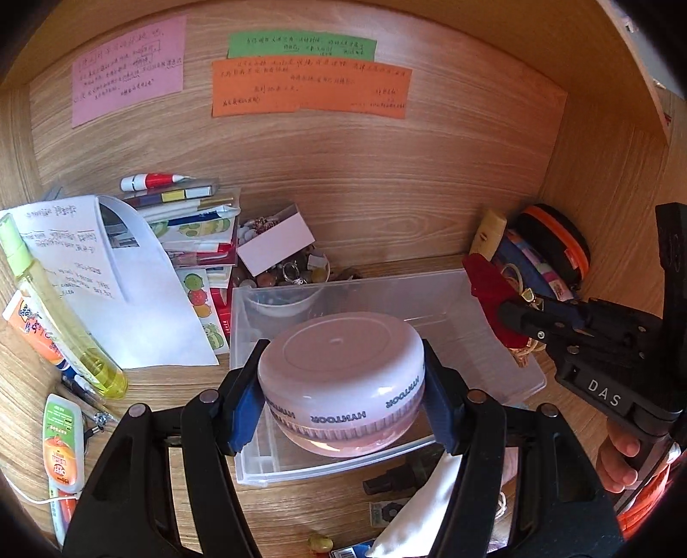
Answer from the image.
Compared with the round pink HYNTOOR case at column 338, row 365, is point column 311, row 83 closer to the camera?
no

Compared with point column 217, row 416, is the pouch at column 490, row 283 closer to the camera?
no

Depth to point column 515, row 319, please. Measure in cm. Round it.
14 centimeters

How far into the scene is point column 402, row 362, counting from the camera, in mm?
82 millimeters

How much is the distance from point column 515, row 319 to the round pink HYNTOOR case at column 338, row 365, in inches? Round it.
5 inches

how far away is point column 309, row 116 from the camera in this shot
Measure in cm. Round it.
23 centimeters

